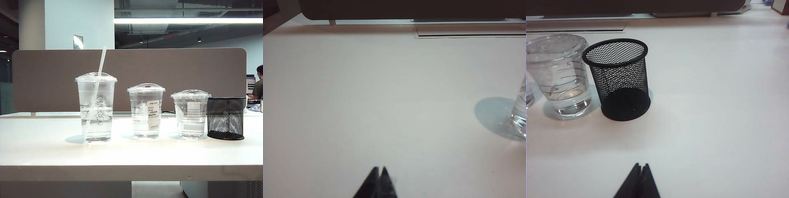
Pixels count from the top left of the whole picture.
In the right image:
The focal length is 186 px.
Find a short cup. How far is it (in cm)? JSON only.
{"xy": [560, 74], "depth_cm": 24.5}
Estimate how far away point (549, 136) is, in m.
0.269
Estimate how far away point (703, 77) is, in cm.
38.1
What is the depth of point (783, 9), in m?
0.703
